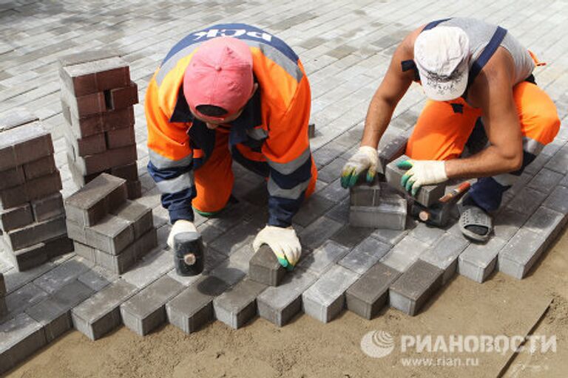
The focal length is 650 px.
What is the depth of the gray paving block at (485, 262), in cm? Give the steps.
Edge pixels: (496, 236), (475, 281)
Real span ≈ 30.6 cm
Span in pixels = √((496 - 475)² + (281 - 236)²) = 50 px
Depth = focal length × real span / span in pixels = 650 × 30.6 / 50 = 397.8 cm
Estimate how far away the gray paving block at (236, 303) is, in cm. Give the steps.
Edge pixels: (217, 320), (266, 286)
Real span ≈ 32.8 cm
Span in pixels = √((266 - 217)² + (320 - 286)²) = 60 px
Depth = focal length × real span / span in pixels = 650 × 32.8 / 60 = 355.3 cm
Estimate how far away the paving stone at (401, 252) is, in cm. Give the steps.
Edge pixels: (380, 262), (429, 245)
Real span ≈ 31.8 cm
Span in pixels = √((429 - 380)² + (262 - 245)²) = 52 px
Depth = focal length × real span / span in pixels = 650 × 31.8 / 52 = 397.5 cm
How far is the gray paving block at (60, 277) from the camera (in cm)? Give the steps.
Edge pixels: (40, 288), (84, 261)
Real span ≈ 29.9 cm
Span in pixels = √((84 - 40)² + (288 - 261)²) = 52 px
Depth = focal length × real span / span in pixels = 650 × 29.9 / 52 = 373.8 cm
